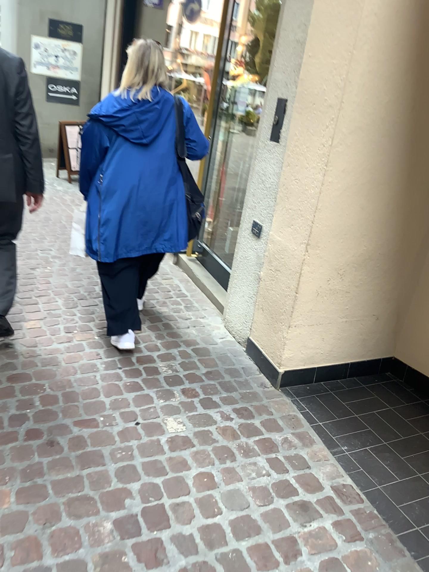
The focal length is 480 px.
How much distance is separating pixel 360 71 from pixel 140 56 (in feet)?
3.45

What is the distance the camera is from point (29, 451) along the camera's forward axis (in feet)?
5.86

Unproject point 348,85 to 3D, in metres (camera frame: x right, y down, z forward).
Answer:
(0.54, -0.78, 1.92)

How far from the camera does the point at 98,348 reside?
2.57 m

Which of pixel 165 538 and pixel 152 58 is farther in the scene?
pixel 152 58

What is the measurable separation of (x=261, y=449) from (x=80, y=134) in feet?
5.79

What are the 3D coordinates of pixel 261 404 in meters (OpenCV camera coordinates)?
(0.22, 0.59, 2.25)

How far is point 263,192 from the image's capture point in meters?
2.54

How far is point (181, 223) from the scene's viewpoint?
8.50ft

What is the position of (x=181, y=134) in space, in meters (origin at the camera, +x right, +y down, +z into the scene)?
(-0.17, -0.74, 2.43)

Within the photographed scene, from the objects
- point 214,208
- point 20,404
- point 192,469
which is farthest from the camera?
point 214,208

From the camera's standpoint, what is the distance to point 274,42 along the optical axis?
230 centimetres

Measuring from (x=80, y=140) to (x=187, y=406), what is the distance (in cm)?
144

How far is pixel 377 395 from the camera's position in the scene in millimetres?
2379

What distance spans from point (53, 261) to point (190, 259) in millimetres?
1094

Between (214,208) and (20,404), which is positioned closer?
(20,404)

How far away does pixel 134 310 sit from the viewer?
2.60 metres

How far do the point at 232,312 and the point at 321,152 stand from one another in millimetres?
1121

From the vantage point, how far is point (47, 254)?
3.86m

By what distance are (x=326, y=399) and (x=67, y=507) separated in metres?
1.30

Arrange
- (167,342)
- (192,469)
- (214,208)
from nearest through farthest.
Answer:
(192,469) → (167,342) → (214,208)

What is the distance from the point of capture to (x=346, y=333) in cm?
244
